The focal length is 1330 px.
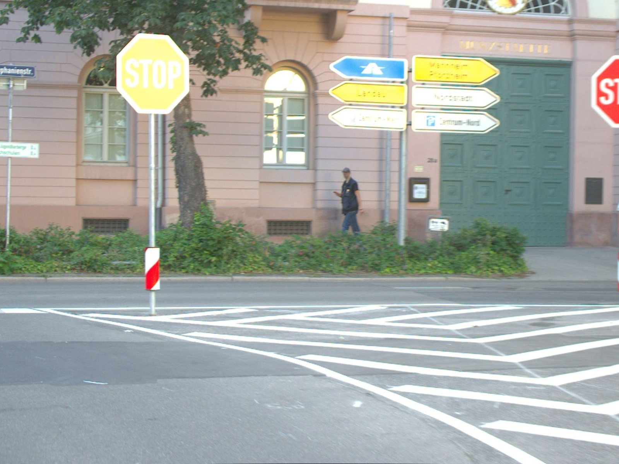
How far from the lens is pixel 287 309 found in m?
16.1

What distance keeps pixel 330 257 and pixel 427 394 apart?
14.6 metres

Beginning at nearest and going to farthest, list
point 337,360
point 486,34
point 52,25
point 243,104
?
point 337,360
point 52,25
point 243,104
point 486,34

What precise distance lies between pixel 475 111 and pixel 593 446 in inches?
950

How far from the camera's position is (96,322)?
46.7 ft

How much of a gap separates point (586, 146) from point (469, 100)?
768 cm

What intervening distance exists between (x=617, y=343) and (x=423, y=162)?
1815 centimetres

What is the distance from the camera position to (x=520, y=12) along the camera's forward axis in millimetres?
31666

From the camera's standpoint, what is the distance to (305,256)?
24.7 meters

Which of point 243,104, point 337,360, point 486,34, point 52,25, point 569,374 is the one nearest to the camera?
point 569,374

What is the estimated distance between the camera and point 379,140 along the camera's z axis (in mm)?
30305

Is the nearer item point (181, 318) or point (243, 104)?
point (181, 318)

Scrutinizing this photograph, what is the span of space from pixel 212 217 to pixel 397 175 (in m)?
7.42

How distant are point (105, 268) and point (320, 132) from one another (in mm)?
8651

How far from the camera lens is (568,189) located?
106ft

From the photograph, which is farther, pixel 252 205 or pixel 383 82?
pixel 252 205

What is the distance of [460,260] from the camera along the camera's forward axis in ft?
81.2

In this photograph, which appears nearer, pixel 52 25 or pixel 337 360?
pixel 337 360

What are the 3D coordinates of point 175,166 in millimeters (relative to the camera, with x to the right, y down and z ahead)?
(-3001, -1460, 29625)

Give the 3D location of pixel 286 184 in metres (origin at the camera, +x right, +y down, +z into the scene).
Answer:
(-0.53, -1.08, 30.02)

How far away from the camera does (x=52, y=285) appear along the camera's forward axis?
19440 mm

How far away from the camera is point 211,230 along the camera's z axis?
943 inches

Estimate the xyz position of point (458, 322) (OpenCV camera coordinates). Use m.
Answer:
(1.66, 1.01, 14.81)
